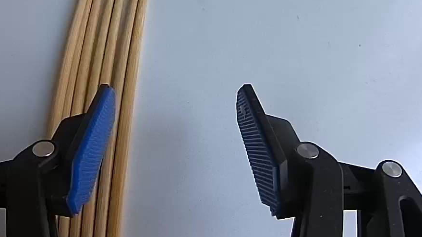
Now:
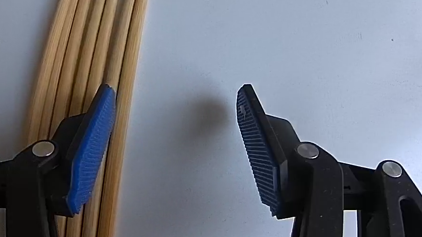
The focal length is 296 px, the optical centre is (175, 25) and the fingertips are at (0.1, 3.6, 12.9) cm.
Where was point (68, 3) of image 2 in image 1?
[77, 34]
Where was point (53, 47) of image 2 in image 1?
[65, 75]
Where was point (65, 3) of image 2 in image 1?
[74, 35]
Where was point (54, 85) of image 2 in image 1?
[68, 108]
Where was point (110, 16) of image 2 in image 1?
[112, 44]
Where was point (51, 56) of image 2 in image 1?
[64, 84]
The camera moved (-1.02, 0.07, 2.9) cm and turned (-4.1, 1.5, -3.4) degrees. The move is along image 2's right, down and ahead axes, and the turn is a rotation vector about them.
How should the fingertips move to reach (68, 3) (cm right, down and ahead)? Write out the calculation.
Same point in image 1: (77, 34)
Lens distortion: small
Without the rotation = (77, 34) rotated by (4.1, -1.5, 3.4) degrees = (68, 7)
Disparity in y = 7 - 3 = 4 px, too small to triangulate
Depth ≈ 16.7 cm
Right of the camera ≈ -6.3 cm
Down from the camera ≈ -1.3 cm
From the fingertips = (right, down, depth) - fingertips = (-6.3, -1.3, 16.7) - (0.1, 3.6, 12.9) = (-6.4, -4.9, 3.8) cm
Is that point where the fingertips would close? no
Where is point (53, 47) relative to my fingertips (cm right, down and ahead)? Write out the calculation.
Same point in image 1: (65, 75)
Lens distortion: small
Without the rotation = (65, 75) rotated by (4.1, -1.5, 3.4) degrees = (55, 47)
Disparity in x = 55 - 53 = 2 px, too small to triangulate
Depth ≈ 14.9 cm
Right of the camera ≈ -6.6 cm
Down from the camera ≈ 1.1 cm
From the fingertips = (right, down, depth) - fingertips = (-6.6, 1.1, 14.9) - (0.1, 3.6, 12.9) = (-6.7, -2.5, 2.0) cm
Is that point where the fingertips would close? no
